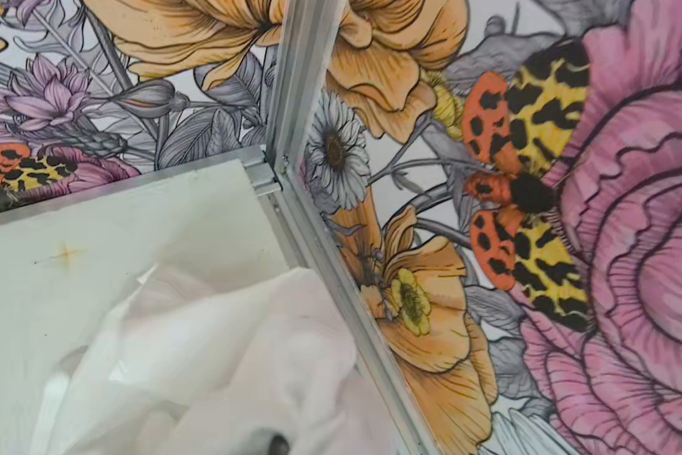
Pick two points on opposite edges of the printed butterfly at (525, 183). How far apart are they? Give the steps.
Real size ≈ 14.0 cm
Opposite edges: (525, 60), (526, 296)
Size in the image = sqrt((526 - 525)^2 + (296 - 60)^2) = 236 px
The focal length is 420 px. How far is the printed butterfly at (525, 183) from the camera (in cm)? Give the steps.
Depth = focal length * real size / size in the image = 420 * 14.0 / 236 = 24.9 cm
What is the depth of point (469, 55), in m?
0.267
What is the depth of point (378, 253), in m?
0.434
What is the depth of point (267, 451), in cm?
9.3
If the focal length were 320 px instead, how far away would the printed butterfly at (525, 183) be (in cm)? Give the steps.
Depth = focal length * real size / size in the image = 320 * 14.0 / 236 = 19.0 cm
